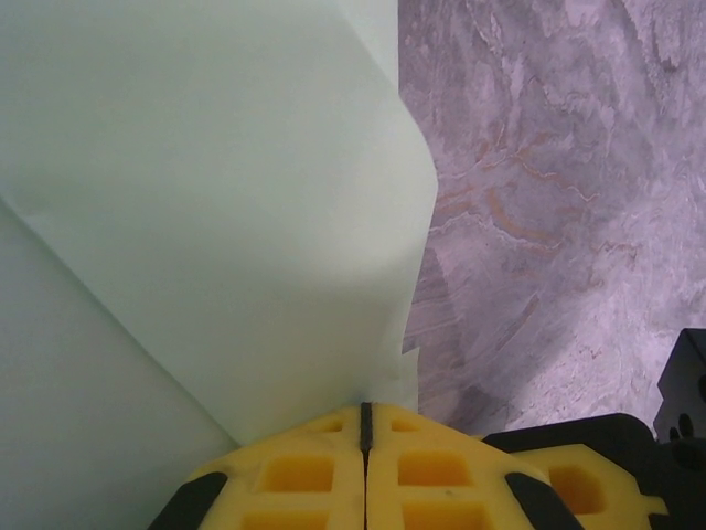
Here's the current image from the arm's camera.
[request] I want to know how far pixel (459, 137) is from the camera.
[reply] Maybe 93 mm.
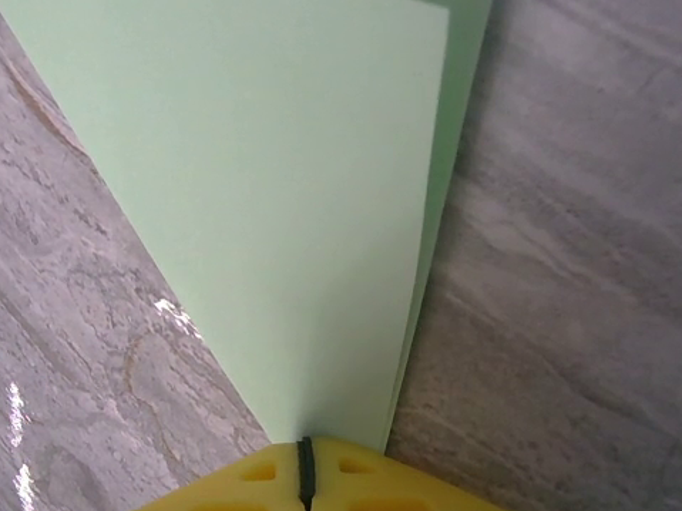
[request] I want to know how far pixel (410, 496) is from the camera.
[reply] Maybe 71 mm.
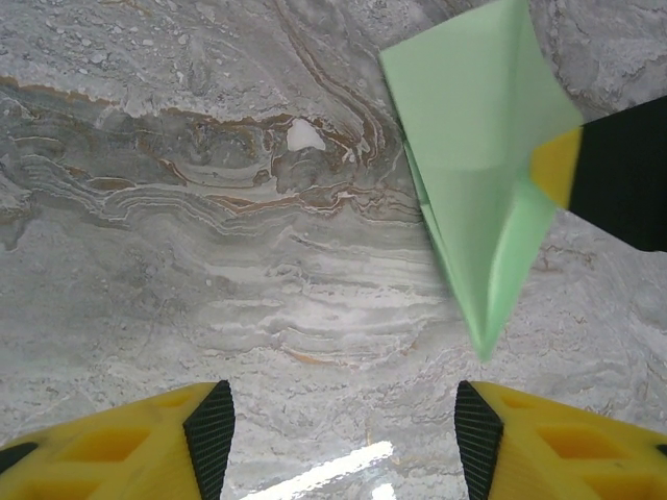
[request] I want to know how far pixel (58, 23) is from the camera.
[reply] Maybe 169 mm.
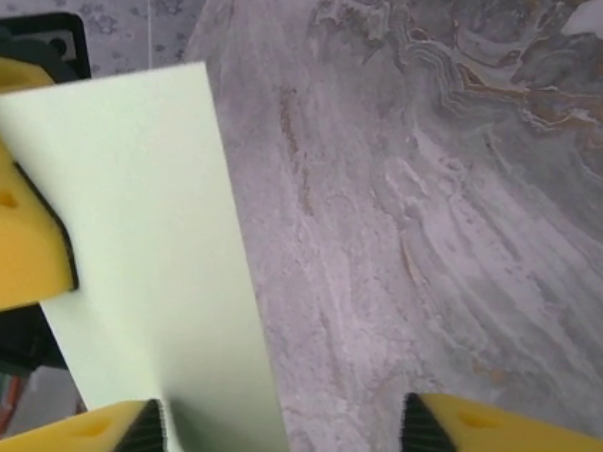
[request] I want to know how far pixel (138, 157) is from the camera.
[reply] Maybe 83 mm.
